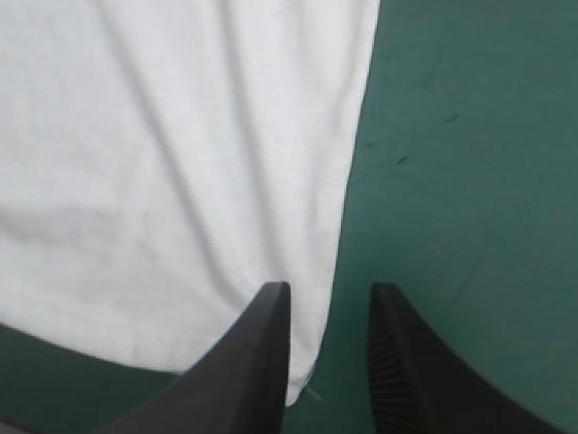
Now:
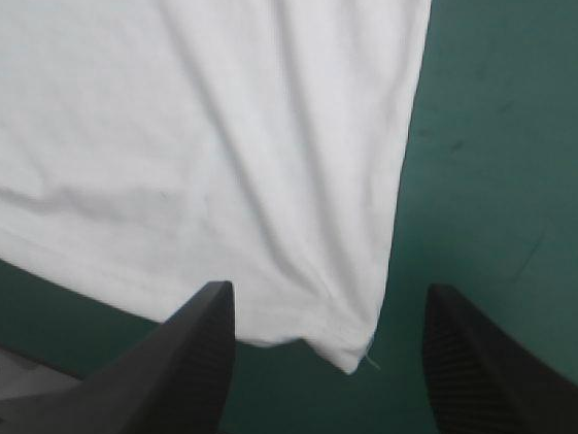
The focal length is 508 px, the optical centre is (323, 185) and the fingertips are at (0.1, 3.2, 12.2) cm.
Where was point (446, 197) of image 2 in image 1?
[391, 214]
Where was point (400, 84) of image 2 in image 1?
[347, 91]
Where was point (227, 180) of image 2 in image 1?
[167, 198]
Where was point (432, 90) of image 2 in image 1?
[380, 100]
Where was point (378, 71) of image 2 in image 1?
[325, 78]
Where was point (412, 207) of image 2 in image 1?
[357, 226]
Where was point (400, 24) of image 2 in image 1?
[348, 26]
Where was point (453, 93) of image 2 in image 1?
[399, 104]
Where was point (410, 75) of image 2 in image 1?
[357, 82]
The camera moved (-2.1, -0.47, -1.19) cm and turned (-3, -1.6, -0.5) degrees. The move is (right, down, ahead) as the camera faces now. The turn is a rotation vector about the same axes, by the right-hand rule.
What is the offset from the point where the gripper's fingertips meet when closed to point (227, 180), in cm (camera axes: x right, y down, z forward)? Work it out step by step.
Match in image 1: (167, 198)
Lens distortion: small
Without the rotation = (167, 198) rotated by (3, 1.6, 0.5) degrees = (182, 170)
Disparity in x = 182 - 227 = -45 px
Pixels from centre = 182 - 323 = -141 px
Depth = (focal length × move right - pixels from centre × move ahead) / disparity = (508 × (-2.1) - (-141) × (-1.19)) / (-45) = (-1066.8 - 167.79) / (-45) = -1234.59 / (-45) = 27.4 cm
Right of the camera = (x - centre x) × depth / focal length = (227 - 323) × 27.4 / 508 = -5.2 cm
Down from the camera = (y - centre y) × depth / focal length = (180 - 185) × 27.4 / 508 = -0.3 cm
From the fingertips = (right, down, depth) - fingertips = (-5.2, -0.3, 27.4) - (0.1, 3.2, 12.2) = (-5.3, -3.5, 15.2) cm
Is that point where the fingertips would close? no
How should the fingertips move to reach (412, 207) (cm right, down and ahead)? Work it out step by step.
Match in image 1: (357, 226)
Lens distortion: small
Without the rotation = (357, 226) rotated by (3, 1.6, 0.5) degrees = (371, 200)
Disparity in x = 371 - 412 = -41 px
Pixels from centre = 371 - 323 = 48 px
Depth = (focal length × move right - pixels from centre × move ahead) / disparity = (508 × (-2.1) - 48 × (-1.19)) / (-41) = (-1066.8 - (-57.12)) / (-41) = -1009.68 / (-41) = 24.6 cm
Right of the camera = (x - centre x) × depth / focal length = (412 - 323) × 24.6 / 508 = 4.3 cm
Down from the camera = (y - centre y) × depth / focal length = (207 - 185) × 24.6 / 508 = 1.1 cm
From the fingertips = (right, down, depth) - fingertips = (4.3, 1.1, 24.6) - (0.1, 3.2, 12.2) = (4.2, -2.1, 12.4) cm
Is that point where the fingertips would close? no
